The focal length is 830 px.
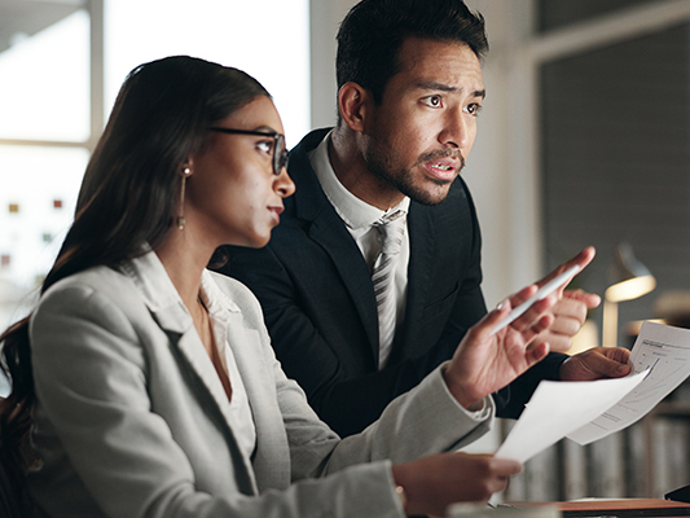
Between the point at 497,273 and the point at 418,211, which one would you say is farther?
the point at 497,273

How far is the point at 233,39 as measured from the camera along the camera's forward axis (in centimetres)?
493

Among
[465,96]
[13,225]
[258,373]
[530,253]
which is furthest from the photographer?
[530,253]

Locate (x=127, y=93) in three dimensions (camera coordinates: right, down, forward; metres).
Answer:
(-0.31, -0.24, 1.18)

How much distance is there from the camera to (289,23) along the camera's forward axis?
5.07 meters

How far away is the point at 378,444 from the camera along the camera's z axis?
1202 millimetres

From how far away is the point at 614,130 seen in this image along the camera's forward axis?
5.05 meters

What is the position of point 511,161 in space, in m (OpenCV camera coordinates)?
(1.11, -0.65, 5.49)

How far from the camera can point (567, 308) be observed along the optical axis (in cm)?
115

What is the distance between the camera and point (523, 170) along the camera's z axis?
17.9ft

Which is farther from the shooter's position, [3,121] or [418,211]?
[3,121]

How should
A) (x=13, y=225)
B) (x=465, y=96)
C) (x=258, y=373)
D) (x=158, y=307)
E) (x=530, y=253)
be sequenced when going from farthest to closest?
(x=530, y=253), (x=13, y=225), (x=465, y=96), (x=258, y=373), (x=158, y=307)

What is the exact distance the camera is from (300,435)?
1.34 meters

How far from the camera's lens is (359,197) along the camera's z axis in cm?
188

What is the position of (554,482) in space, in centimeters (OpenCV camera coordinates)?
(124, 132, 489)

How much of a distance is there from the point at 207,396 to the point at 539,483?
14.0ft

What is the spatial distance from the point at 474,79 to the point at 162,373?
109 centimetres

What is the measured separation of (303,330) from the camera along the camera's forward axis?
167 centimetres

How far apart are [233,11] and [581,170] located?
237 cm

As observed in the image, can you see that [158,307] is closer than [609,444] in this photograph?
Yes

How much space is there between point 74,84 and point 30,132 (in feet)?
1.21

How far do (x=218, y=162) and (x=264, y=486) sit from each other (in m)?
0.48

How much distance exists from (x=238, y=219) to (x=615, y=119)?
4.34 metres
